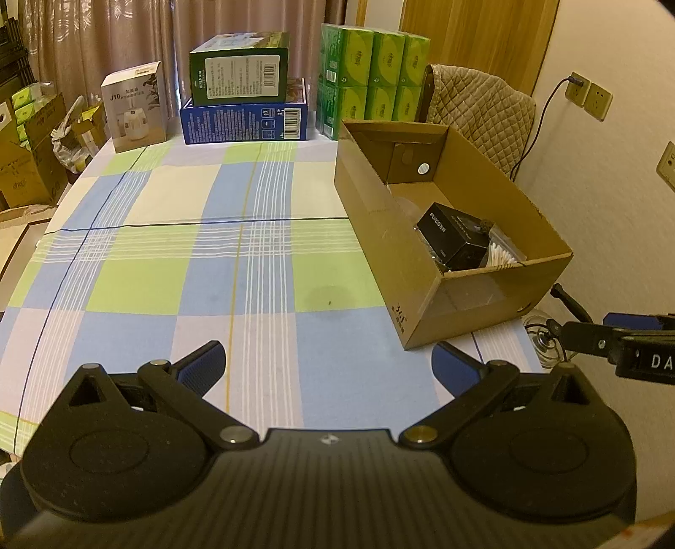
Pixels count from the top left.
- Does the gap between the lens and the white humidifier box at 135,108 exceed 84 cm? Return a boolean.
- false
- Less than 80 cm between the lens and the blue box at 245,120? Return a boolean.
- true
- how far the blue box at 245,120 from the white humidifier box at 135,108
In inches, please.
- 10.1 in
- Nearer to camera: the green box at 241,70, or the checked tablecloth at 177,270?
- the checked tablecloth
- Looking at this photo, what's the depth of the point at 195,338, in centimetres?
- 32.8 cm
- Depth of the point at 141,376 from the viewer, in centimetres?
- 7.9 cm
